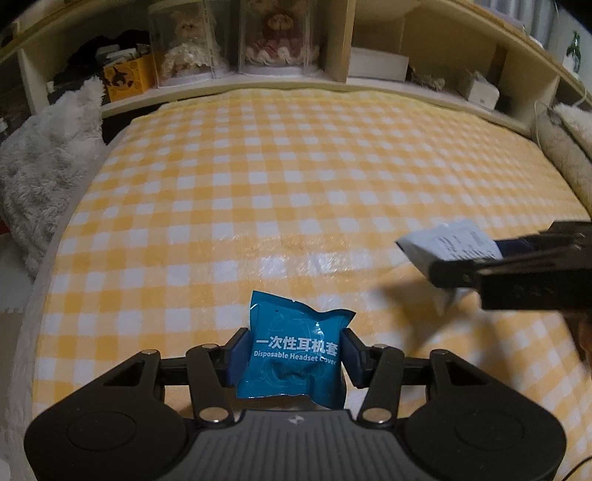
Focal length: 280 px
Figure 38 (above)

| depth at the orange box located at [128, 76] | 40.2 cm |
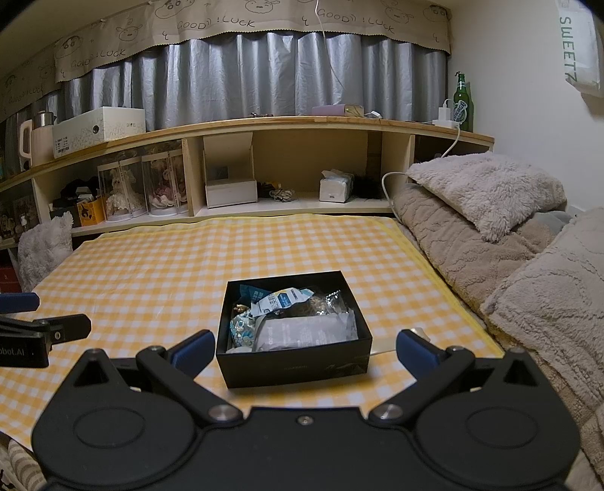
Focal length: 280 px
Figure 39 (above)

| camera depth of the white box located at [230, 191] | 89.3 cm |
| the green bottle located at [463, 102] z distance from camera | 85.1 cm |
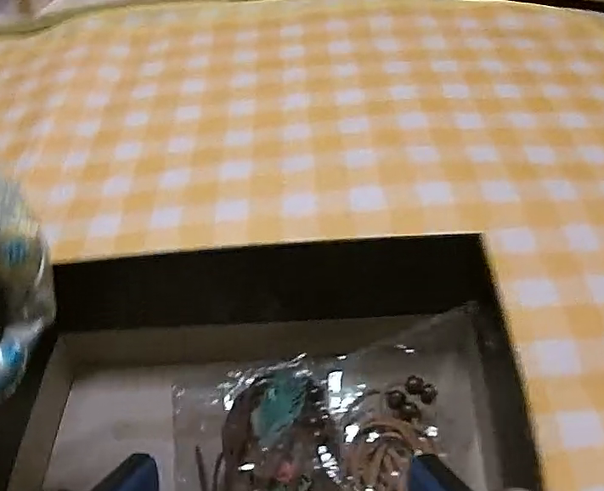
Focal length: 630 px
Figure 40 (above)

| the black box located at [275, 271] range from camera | 26.1 cm |
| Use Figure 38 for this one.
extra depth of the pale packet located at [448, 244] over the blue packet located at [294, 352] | 4.6 cm |
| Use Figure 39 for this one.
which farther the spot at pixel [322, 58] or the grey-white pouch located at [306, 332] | the spot at pixel [322, 58] |
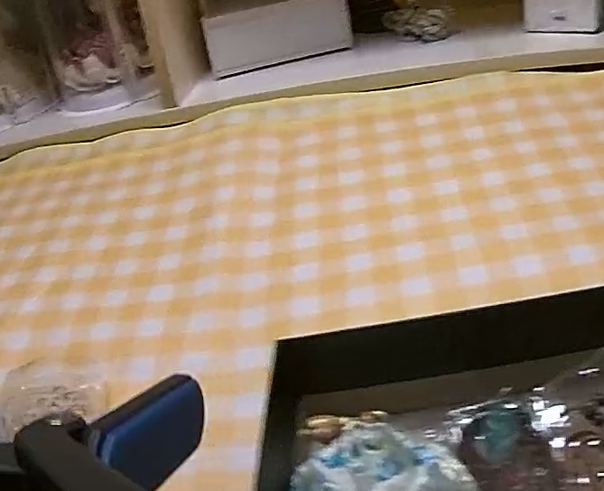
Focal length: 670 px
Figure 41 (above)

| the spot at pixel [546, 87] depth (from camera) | 64.4 cm |
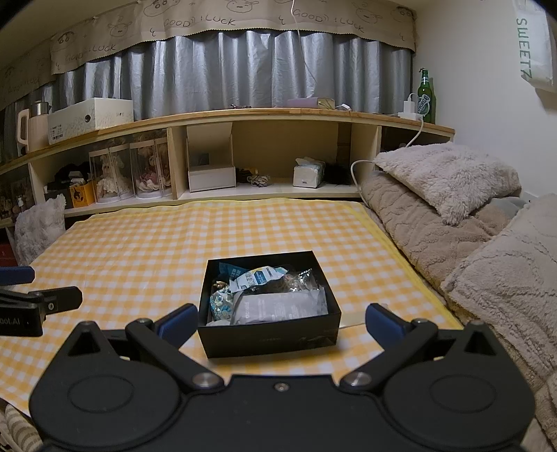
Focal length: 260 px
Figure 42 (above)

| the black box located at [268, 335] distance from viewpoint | 33.3 cm |
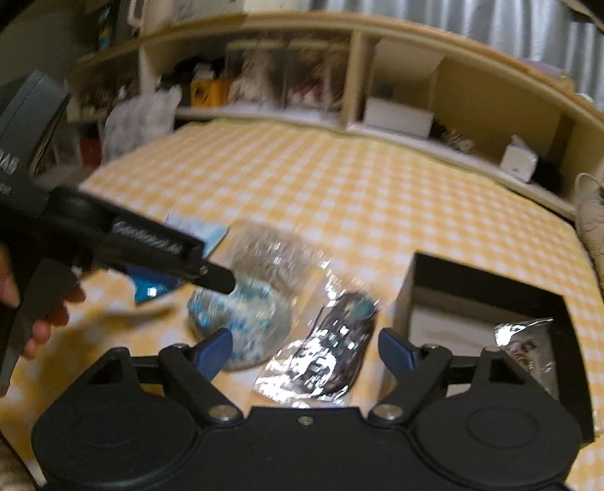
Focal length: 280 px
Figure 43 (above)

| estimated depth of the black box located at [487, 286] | 25.0 cm |
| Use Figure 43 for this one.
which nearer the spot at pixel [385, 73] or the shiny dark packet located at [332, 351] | the shiny dark packet located at [332, 351] |
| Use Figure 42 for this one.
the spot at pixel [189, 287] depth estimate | 49.2 cm |
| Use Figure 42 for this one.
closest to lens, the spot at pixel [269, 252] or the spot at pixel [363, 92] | the spot at pixel [269, 252] |
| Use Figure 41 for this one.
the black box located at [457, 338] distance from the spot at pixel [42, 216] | 47.0 cm |
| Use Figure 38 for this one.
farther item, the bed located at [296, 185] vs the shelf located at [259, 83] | the shelf |
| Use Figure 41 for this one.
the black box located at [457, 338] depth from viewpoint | 34.9 cm |
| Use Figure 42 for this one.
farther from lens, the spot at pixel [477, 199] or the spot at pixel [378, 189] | the spot at pixel [378, 189] |
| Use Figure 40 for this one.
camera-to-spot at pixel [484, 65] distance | 47.5 cm |
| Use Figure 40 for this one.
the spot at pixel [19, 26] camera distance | 60.8 cm |
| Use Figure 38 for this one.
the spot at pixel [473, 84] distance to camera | 52.0 cm |
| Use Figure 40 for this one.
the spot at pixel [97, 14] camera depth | 59.8 cm |
